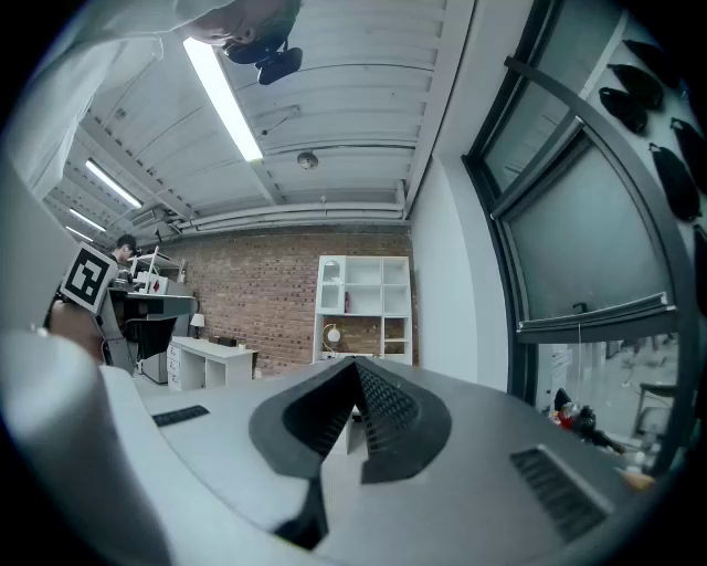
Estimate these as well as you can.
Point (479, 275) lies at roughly 3 feet from the camera.
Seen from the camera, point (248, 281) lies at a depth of 7 feet.
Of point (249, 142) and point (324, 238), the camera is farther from point (324, 238).
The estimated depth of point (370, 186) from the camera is 7 feet.
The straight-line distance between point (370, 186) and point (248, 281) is 7 feet.
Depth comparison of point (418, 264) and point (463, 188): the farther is point (418, 264).
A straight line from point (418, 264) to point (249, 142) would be 7 feet long.
